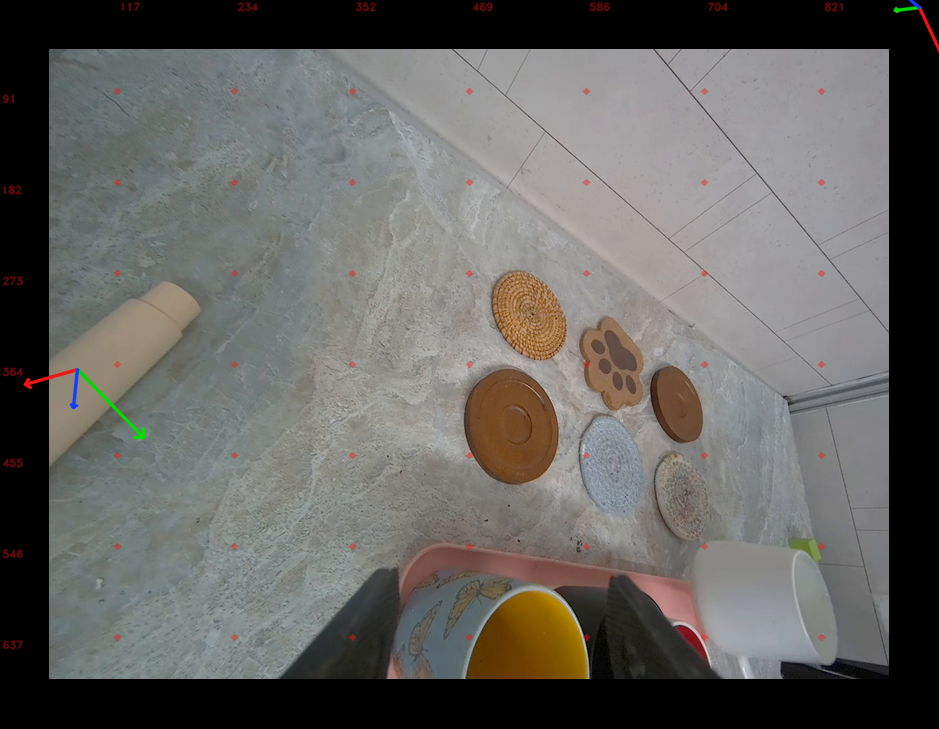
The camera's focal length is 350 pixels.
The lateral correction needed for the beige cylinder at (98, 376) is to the left.
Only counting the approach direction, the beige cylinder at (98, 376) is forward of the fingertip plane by 4.7 inches.
